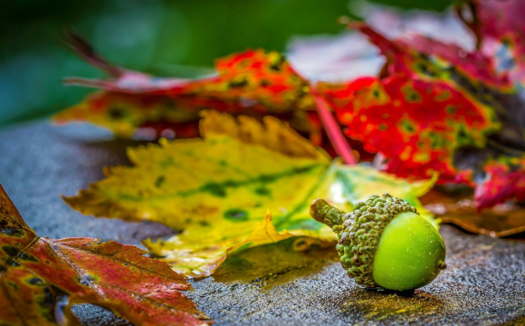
[request] The acorn cap: how wide? I need it in inches.
[reply] 0.6 inches
[request] What's the real length of the acorn at (385,243), longest dimension? I need it in inches.
[reply] 1.0 inches
[request] Along whichever side is longest, how long is the yellow leaf with green spots at (233,190)? I need it in inches.
[reply] 3.2 inches
[request] How far away from the viewer does the spotted red leaf at (191,96) sit? I need it in inches.
[reply] 8.2 inches
[request] How far should the jaws open to grab the acorn at (385,243)? I need it in inches.
[reply] 0.7 inches
